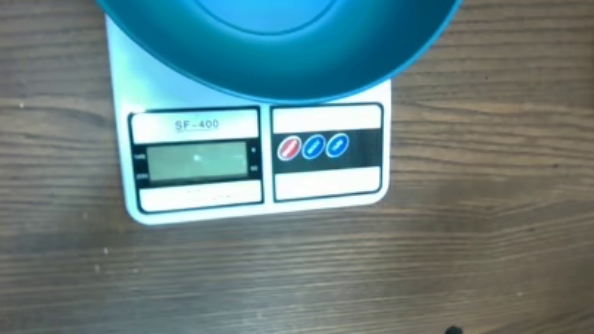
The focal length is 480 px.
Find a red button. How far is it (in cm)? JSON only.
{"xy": [288, 149], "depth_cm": 27.2}
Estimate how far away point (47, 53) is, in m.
0.246
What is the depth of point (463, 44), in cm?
31.9
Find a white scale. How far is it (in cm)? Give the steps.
Pixel: (227, 156)
Endpoints: (116, 123), (390, 100)
Span in pixels = sqrt((390 - 116)^2 + (123 - 100)^2) = 275 px
Actual span ≈ 15.1 cm
Distance from the camera = focal length * actual span / span in pixels = 480 * 15.1 / 275 = 26.4 cm
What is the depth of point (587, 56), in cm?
35.2
